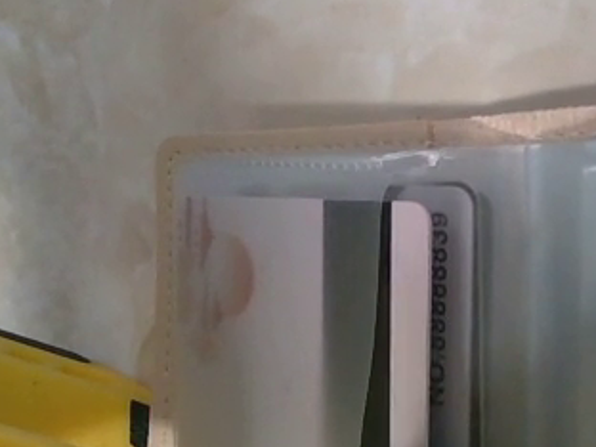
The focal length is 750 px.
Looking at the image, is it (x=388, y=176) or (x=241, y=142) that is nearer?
(x=388, y=176)

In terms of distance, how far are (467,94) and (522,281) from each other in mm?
27

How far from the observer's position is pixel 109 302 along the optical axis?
0.175m

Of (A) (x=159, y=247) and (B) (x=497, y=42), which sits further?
(A) (x=159, y=247)

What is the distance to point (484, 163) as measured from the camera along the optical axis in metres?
0.099

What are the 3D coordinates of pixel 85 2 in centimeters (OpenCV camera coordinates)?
(-4.8, -5.1, 18.2)

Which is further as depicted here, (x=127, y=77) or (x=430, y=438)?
(x=127, y=77)

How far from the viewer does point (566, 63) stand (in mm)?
91

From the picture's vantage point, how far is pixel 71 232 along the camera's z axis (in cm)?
18.8

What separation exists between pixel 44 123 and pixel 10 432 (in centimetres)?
10.9

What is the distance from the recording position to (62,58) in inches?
7.50

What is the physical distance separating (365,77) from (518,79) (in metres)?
0.028

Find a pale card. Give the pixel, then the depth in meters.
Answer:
(446, 321), 0.099 meters

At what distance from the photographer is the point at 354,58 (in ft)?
0.388

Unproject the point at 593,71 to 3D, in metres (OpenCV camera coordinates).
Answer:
(0.036, -0.019, 0.088)

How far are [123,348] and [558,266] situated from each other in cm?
10.8

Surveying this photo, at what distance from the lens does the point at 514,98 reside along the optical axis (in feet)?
0.316

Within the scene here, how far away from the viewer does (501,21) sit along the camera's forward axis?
9.8 centimetres
